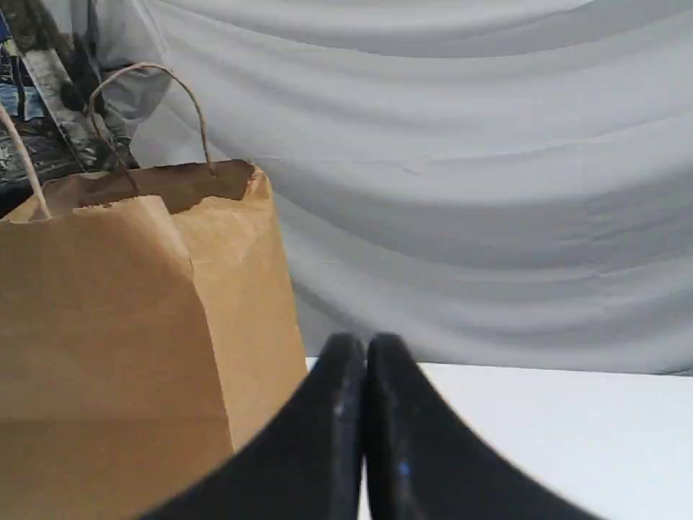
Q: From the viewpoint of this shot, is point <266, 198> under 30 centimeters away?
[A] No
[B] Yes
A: A
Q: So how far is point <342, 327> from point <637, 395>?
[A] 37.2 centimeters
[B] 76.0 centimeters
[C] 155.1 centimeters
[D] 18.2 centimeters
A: B
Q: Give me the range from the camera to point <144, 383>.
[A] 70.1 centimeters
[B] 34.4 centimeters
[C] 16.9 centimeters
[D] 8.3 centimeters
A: B
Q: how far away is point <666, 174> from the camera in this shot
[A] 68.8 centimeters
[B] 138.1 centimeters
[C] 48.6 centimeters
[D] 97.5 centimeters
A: D
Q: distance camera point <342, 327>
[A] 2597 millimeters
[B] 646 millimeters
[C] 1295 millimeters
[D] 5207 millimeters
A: C
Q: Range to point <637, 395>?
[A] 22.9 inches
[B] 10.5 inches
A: A
